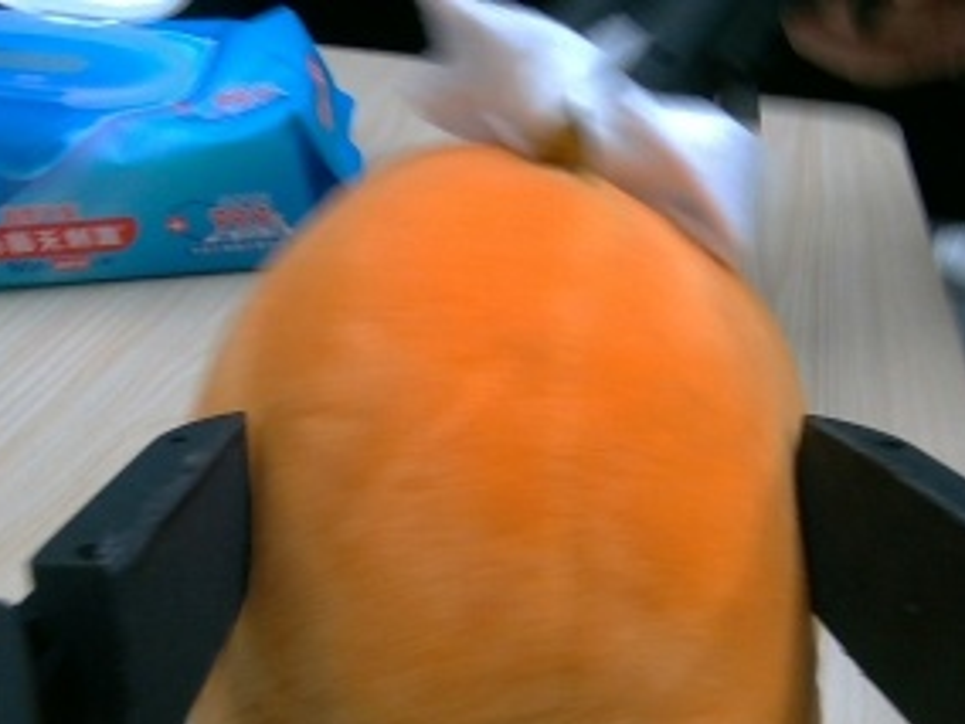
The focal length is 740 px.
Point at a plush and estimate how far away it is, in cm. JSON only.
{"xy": [521, 647], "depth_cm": 7.3}
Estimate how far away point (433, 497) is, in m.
0.078
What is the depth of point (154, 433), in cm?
22.6
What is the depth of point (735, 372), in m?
0.090
